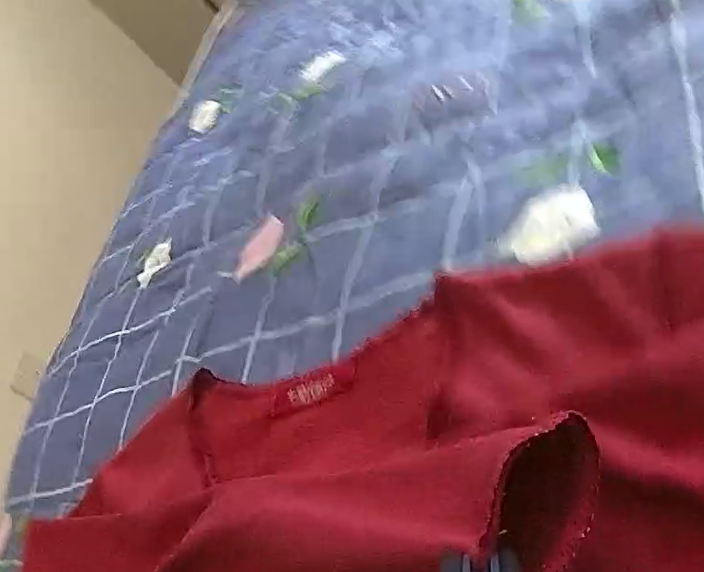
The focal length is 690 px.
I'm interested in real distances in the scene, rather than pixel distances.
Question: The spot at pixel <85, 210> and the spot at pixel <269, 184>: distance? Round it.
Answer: 121 cm

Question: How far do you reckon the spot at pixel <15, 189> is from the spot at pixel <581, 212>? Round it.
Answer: 146 cm

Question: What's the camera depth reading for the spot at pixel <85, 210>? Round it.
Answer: 159 cm

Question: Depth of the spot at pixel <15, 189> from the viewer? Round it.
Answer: 145 cm

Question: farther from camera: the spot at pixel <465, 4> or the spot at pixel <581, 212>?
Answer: the spot at pixel <465, 4>

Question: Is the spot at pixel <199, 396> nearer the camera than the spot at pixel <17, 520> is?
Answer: yes

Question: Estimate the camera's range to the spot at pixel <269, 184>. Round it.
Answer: 54 cm

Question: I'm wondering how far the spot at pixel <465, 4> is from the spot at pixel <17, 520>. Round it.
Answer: 58 cm

